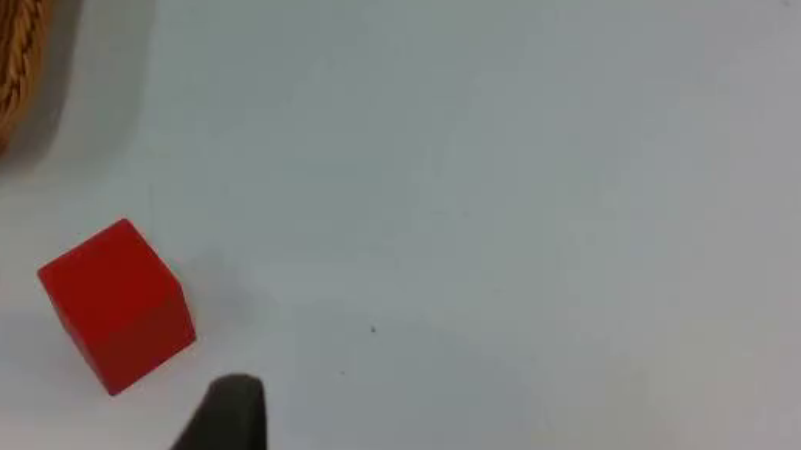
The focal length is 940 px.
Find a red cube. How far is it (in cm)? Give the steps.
Location: (115, 297)
Endpoints: (82, 245), (159, 363)
Size in the image = √((159 - 82)² + (363 - 245)²) = 141 px
True size ≈ 6.6 cm
Distance = focal length · true size / size in the image = 940 · 6.6 / 141 = 44.0 cm
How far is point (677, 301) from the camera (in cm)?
45.2
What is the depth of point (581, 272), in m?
0.466
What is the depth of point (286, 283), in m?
0.472
